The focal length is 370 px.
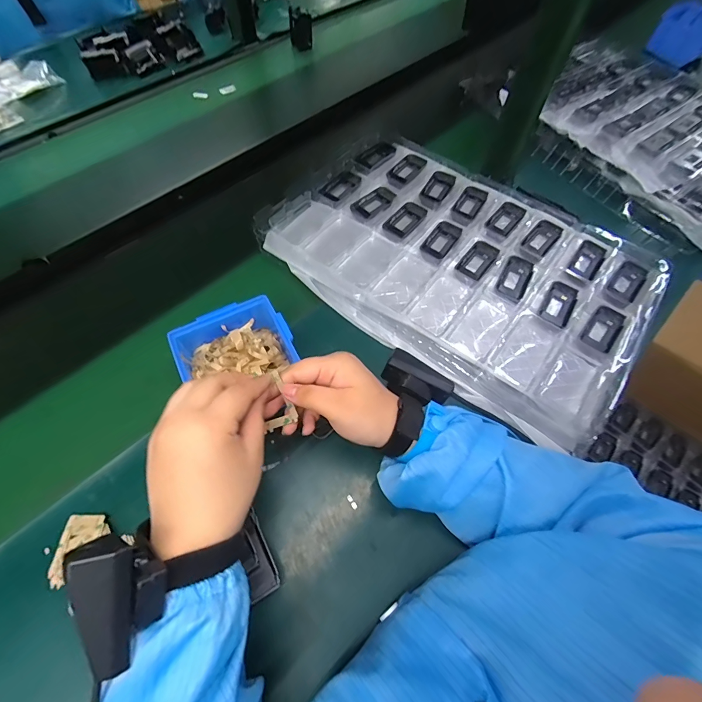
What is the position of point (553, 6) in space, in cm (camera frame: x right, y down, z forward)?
(23.5, -40.2, 42.9)

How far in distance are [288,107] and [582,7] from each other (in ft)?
2.380

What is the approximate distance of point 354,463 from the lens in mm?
422

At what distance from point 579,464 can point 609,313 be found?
214 mm

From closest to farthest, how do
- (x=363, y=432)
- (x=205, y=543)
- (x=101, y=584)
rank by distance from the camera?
(x=101, y=584) → (x=205, y=543) → (x=363, y=432)

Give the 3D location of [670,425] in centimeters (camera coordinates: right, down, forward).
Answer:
(67.7, 15.8, 78.1)

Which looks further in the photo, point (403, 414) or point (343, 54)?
point (343, 54)

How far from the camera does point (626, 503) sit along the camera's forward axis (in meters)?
0.300

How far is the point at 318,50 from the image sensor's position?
106.3cm

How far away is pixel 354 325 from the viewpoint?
0.499 meters

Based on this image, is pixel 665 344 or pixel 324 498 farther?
pixel 665 344

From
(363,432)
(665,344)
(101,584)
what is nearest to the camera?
(101,584)

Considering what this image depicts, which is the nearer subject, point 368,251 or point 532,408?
point 532,408

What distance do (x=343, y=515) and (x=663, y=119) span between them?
0.795 m

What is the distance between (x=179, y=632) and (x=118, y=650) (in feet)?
0.103

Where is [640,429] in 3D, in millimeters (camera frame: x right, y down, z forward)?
(630, 170, 803)

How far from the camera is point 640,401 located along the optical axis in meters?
0.791

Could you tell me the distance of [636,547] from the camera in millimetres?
242

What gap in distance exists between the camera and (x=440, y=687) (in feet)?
0.740

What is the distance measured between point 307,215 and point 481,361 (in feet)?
1.056

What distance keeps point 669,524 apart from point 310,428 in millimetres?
290

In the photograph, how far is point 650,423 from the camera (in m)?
0.804

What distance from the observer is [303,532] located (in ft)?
1.261
